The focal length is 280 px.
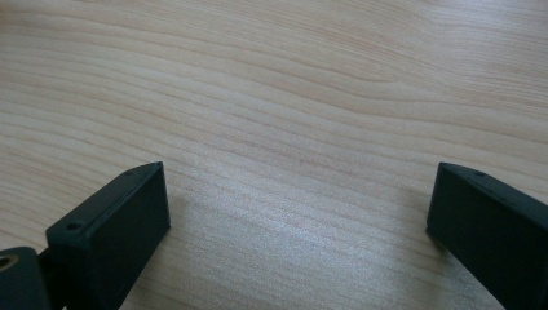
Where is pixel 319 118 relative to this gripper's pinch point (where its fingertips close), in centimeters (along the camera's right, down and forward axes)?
(1.1, -2.2, 0.7)

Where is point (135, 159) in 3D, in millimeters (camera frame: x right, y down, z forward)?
(-55, 2, 111)

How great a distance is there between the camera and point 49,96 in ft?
0.41

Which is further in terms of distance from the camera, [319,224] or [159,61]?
[159,61]

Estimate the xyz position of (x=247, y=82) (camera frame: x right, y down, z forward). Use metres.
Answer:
(-0.012, -0.033, 0.128)

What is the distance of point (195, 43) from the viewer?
5.48 inches

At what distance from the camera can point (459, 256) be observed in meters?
0.07

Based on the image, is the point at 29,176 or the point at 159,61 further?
the point at 159,61

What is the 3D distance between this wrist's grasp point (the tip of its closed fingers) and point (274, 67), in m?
0.05

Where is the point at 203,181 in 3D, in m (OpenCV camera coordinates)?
(-0.026, 0.010, 0.107)

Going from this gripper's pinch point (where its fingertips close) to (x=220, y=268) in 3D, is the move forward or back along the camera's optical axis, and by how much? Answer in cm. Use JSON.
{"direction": "back", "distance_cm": 1.9}

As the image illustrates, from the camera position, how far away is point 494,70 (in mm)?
131

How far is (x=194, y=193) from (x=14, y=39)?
0.13 meters

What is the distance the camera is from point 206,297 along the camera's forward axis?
9.0cm

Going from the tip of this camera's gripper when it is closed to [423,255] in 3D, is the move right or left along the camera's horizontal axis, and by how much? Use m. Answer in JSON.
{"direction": "right", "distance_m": 0.042}

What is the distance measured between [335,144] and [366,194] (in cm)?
2.3

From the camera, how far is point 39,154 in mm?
112

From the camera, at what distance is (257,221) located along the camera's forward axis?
10.0 centimetres

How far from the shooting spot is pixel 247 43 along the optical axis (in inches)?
5.47

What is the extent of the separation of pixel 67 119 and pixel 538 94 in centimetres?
20.7

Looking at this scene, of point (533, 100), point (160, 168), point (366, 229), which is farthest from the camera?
point (533, 100)

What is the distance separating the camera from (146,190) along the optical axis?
0.233 feet

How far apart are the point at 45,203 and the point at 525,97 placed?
7.96 inches

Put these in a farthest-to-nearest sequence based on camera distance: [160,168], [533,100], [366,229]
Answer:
[533,100]
[366,229]
[160,168]

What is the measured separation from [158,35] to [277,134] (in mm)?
84

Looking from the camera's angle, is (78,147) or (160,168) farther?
(78,147)

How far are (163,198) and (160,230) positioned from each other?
0.01 meters
